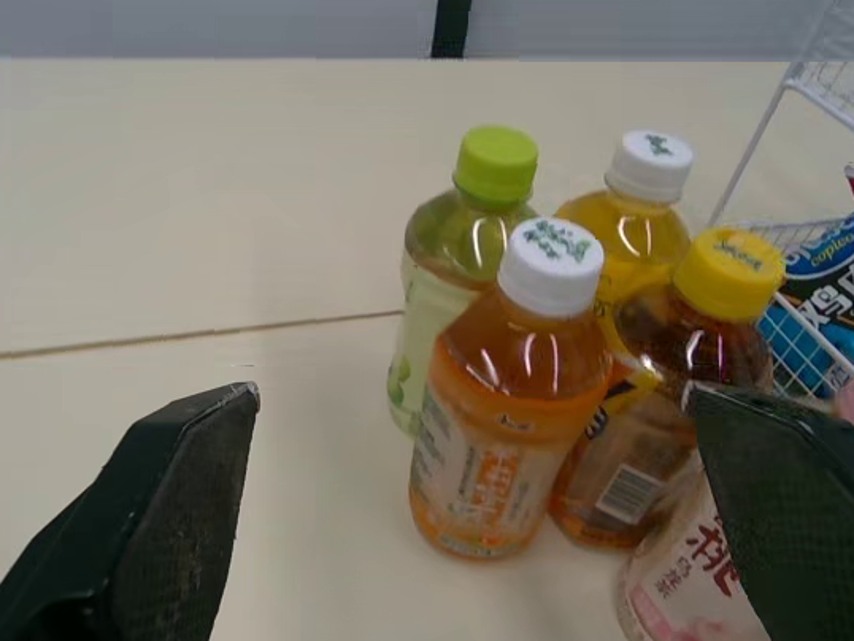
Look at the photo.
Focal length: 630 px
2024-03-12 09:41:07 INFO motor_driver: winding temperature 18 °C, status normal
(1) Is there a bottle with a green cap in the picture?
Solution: Yes, there is.
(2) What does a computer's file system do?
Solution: It organizes how files are stored, named and found on a storage drive.
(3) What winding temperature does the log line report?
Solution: 18 °C
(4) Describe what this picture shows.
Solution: A cluster of colorful drink bottles stands on a pale surface between two dark gripper fingers, with a white wire rack holding packaged goods at the right.
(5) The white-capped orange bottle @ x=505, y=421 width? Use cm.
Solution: Around 6 centimetres.
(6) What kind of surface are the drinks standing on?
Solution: They are standing on a smooth, cream-colored surface with a thin seam across it.
